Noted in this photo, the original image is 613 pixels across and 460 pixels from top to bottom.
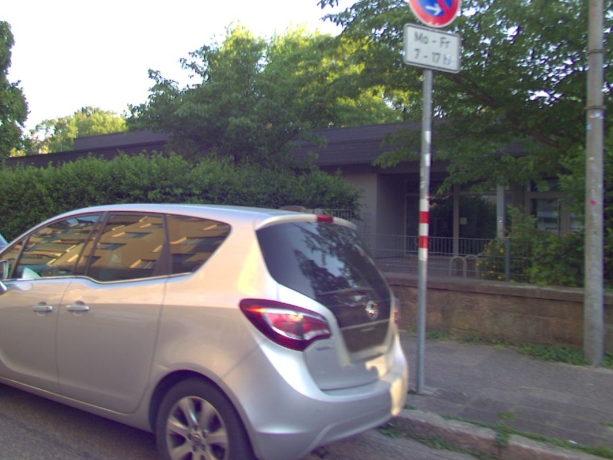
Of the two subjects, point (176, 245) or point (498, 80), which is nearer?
point (176, 245)

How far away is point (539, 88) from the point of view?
36.3ft

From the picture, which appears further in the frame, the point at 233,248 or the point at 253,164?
the point at 253,164

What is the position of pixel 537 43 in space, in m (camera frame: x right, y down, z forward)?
(2.95, -2.37, 7.92)

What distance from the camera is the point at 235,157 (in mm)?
14274

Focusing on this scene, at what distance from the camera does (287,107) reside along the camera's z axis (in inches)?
570

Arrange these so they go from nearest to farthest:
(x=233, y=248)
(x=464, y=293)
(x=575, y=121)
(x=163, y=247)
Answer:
(x=233, y=248), (x=163, y=247), (x=464, y=293), (x=575, y=121)

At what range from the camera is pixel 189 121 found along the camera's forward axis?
541 inches

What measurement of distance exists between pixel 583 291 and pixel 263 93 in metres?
8.54

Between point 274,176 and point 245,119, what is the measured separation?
1844mm

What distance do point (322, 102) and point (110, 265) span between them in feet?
28.4

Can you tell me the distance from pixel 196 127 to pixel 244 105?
1727mm

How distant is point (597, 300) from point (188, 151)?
10.8 m

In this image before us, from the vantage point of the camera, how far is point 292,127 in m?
12.8

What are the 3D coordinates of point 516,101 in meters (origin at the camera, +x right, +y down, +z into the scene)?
(3.50, -2.14, 10.37)

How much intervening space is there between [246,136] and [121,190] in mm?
3558

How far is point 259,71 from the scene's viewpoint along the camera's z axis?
531 inches

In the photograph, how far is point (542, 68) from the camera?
31.2 ft

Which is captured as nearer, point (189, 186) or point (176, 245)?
point (176, 245)

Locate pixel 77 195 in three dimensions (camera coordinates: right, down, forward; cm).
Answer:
(-481, -70, 1157)

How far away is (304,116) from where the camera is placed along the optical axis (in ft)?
46.3

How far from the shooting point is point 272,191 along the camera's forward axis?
1284 cm

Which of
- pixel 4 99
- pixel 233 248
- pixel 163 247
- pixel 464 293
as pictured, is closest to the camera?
pixel 233 248
